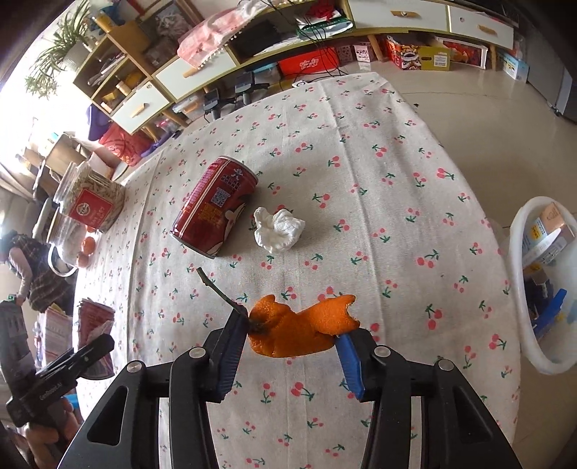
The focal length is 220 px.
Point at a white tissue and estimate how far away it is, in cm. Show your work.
Pixel: (277, 232)
Opposite edges: (262, 247), (286, 210)
Span in the image = √((286 − 262)² + (247 − 210)²) = 44 px
Actual span ≈ 3.6 cm
Depth = focal length × actual span ÷ span in the image = 220 × 3.6 ÷ 44 = 18.0 cm
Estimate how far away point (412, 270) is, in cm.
14.3
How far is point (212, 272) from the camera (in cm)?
20.6
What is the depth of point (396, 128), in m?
0.191
